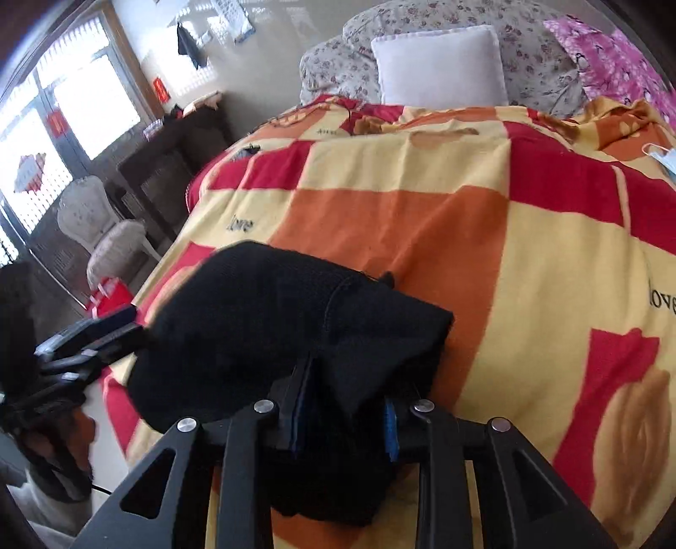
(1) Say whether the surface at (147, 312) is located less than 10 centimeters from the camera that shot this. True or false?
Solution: False
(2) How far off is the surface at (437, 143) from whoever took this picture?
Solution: Roughly 21.5 centimeters.
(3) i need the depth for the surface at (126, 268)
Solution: The surface at (126, 268) sits about 161.7 centimeters away.
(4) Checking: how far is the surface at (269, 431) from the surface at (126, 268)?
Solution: approx 238.4 centimeters
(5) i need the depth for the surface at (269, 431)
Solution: Roughly 6.8 centimeters from the viewpoint.
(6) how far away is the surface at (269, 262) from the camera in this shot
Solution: 15.7 centimeters.
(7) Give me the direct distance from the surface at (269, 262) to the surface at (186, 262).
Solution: I get 25.1 centimeters.
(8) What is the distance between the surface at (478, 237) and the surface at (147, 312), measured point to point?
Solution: I get 40.9 centimeters.
